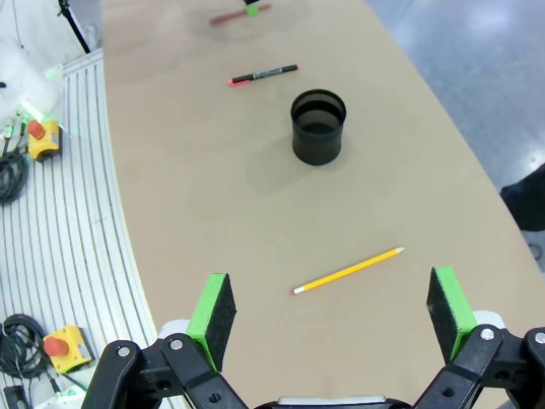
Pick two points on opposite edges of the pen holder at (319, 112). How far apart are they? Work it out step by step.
Real span ≈ 12.0 cm
Edges: (318, 89), (318, 164)
Apparent span = 164 - 89 = 75 px
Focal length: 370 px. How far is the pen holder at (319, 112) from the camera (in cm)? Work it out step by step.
Depth = focal length · real span / apparent span = 370 · 12.0 / 75 = 59.2 cm
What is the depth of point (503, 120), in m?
1.830
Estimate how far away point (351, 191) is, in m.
0.589
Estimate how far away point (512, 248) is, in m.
0.557
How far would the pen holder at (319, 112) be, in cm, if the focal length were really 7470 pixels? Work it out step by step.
Depth = focal length · real span / apparent span = 7470 · 12.0 / 75 = 1195.2 cm
